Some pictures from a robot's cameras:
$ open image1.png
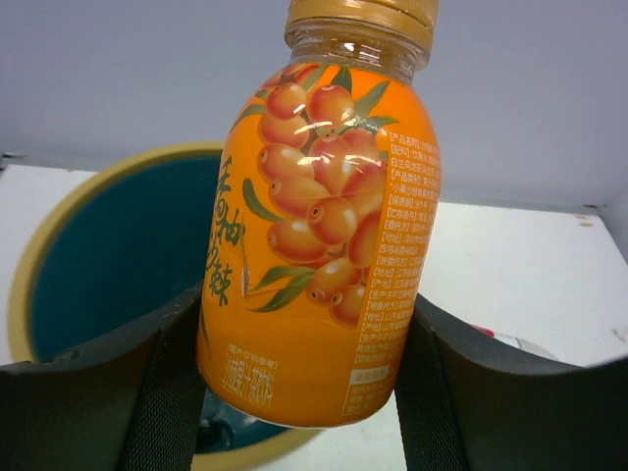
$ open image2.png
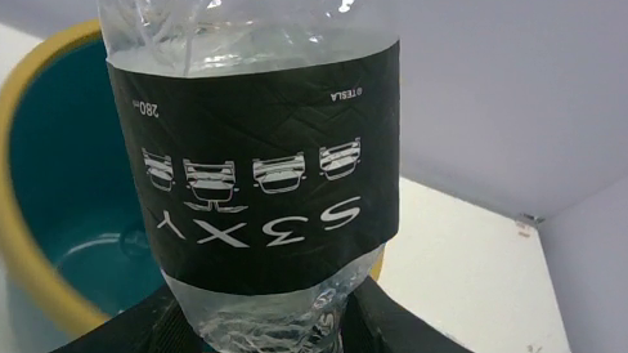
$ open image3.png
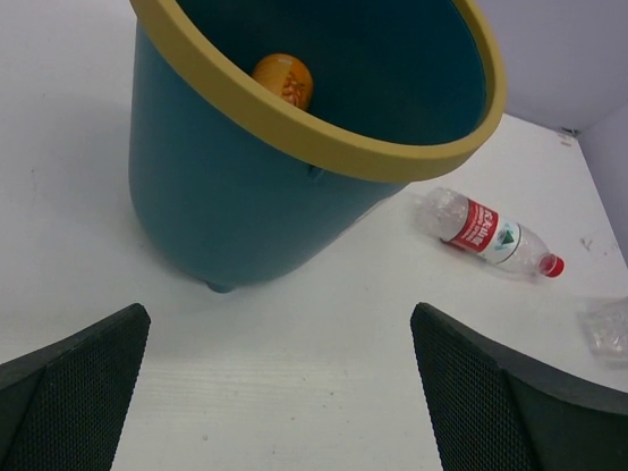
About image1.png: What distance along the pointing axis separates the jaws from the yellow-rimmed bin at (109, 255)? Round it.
around 5 inches

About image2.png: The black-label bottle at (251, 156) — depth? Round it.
around 3 inches

